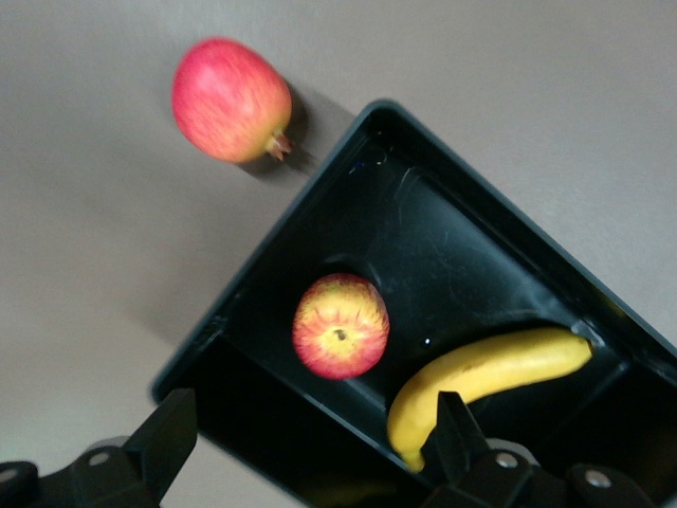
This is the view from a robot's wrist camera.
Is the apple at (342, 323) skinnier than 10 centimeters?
Yes.
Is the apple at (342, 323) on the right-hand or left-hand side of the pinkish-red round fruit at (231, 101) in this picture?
Right.
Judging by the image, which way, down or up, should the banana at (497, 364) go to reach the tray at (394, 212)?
Up.
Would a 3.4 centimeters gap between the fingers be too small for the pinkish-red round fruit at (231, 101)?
Yes.
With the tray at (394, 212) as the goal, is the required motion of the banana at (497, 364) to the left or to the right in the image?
Left.
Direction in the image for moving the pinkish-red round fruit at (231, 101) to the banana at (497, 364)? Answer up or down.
Down.
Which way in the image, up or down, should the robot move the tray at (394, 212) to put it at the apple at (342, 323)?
Down.
